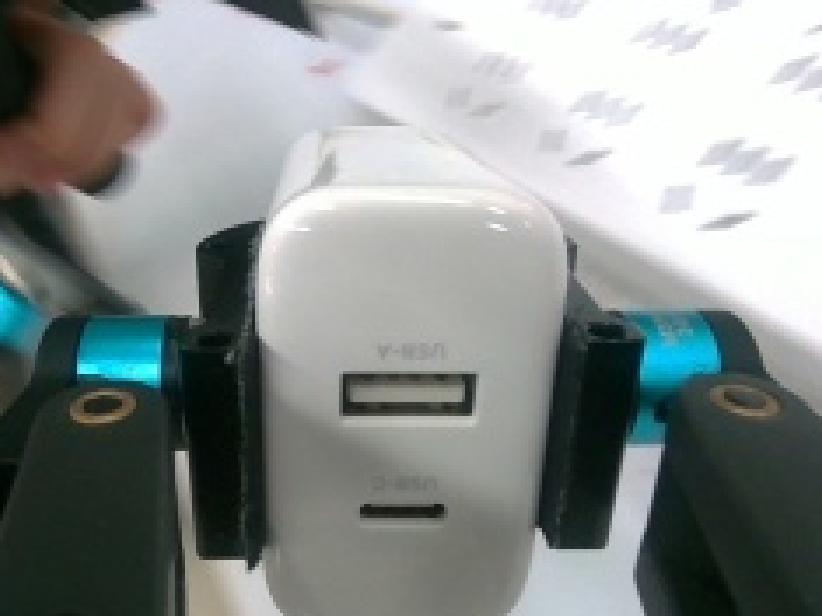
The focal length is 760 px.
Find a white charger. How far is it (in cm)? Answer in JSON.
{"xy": [414, 264], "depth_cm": 8.0}
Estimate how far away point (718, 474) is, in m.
0.07
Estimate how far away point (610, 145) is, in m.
0.20
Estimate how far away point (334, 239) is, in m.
0.08
